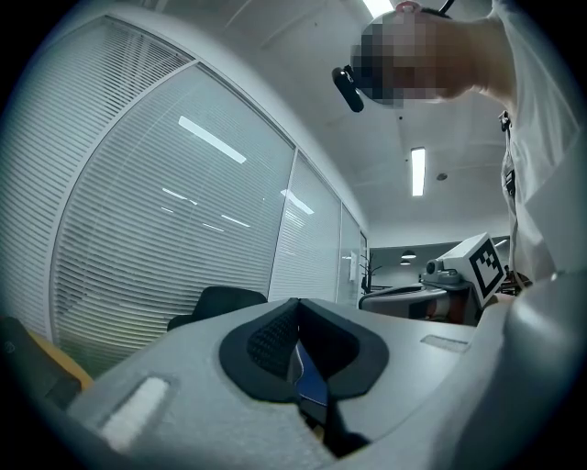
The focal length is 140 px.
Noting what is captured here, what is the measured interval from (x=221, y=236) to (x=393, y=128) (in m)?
2.914

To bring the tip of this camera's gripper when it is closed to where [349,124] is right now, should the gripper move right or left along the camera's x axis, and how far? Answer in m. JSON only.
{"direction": "right", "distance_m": 0.937}

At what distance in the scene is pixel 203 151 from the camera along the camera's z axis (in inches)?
23.22

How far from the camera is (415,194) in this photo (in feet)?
6.683

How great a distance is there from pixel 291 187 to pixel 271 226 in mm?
404

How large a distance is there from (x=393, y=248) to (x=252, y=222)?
3.656 metres

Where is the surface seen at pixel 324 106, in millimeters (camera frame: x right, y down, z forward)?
(483, -2025, 1725)

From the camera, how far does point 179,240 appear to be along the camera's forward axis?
503 millimetres

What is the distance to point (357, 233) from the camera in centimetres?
257.4

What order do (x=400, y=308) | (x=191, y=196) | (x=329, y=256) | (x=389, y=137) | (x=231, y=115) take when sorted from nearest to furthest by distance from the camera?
(x=400, y=308), (x=191, y=196), (x=231, y=115), (x=329, y=256), (x=389, y=137)

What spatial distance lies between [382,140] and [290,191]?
89.64 inches

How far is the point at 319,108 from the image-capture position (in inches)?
69.42

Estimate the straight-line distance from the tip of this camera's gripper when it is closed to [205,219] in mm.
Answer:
670

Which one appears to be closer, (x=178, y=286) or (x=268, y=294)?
(x=178, y=286)

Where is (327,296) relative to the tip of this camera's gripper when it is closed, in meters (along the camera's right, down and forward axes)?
(0.370, 0.652, 1.333)

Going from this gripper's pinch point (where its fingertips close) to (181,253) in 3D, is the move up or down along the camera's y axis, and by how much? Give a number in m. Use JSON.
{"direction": "down", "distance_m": 0.034}

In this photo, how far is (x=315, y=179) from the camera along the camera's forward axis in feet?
4.759

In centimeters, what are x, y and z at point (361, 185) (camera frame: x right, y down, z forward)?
(162.3, -114.8, 302.4)

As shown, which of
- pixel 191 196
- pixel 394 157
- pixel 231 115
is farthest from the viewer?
pixel 394 157

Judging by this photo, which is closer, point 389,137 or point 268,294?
point 268,294

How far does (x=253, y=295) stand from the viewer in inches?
24.82

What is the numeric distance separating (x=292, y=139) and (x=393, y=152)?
224.1cm

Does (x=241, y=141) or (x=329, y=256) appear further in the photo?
(x=329, y=256)

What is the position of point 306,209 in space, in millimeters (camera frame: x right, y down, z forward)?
(119, -224, 1267)

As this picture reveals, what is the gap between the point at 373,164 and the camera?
2464mm

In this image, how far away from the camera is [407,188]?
106.42 inches

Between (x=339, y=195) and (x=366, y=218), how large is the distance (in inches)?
75.78
